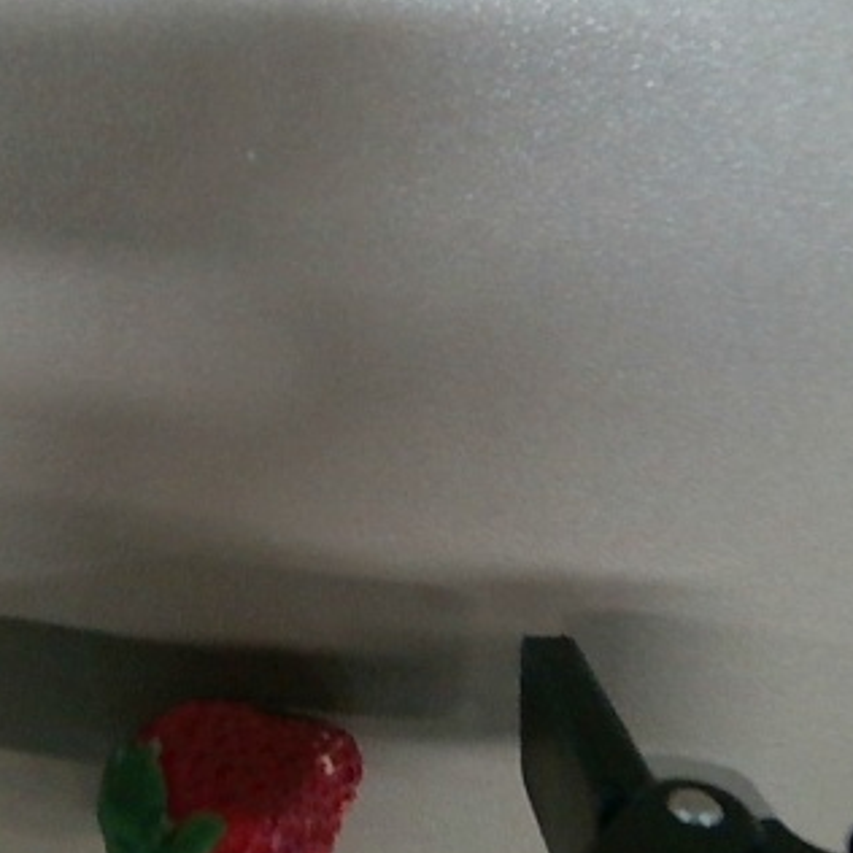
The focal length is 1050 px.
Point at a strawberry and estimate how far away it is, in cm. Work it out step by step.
Pixel: (228, 797)
Opposite edges: (98, 816), (341, 816)
Size in the image = 341 − 98 = 243 px
Real size ≈ 3.4 cm
Distance = focal length × real size ÷ size in the image = 1050 × 3.4 ÷ 243 = 14.7 cm
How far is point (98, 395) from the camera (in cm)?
14.4
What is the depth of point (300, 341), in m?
0.142
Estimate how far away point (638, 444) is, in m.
0.144
